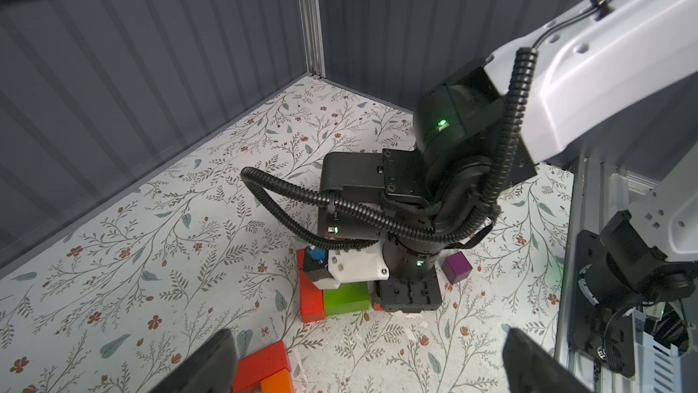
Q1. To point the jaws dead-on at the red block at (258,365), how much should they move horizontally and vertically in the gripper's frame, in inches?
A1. 4.9 to the left; 8.7 down

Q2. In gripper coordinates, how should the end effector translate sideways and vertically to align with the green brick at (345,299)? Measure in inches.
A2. 1.2 to the left; 7.8 down

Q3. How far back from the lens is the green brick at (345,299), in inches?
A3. 14.1

